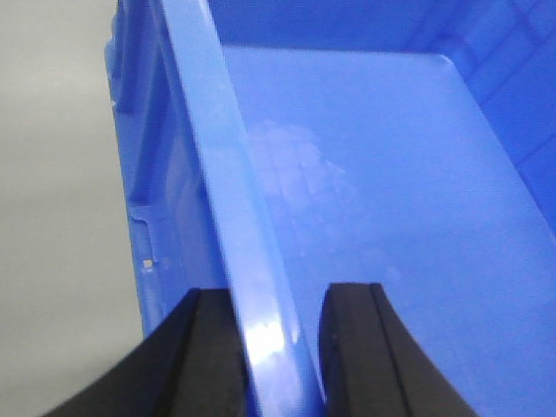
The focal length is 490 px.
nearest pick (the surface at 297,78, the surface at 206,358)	the surface at 206,358
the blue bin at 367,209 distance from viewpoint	354 mm
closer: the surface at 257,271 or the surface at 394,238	the surface at 257,271
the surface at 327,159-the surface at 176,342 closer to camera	the surface at 176,342
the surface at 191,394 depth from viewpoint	81 mm
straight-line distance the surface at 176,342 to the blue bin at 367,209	276 mm
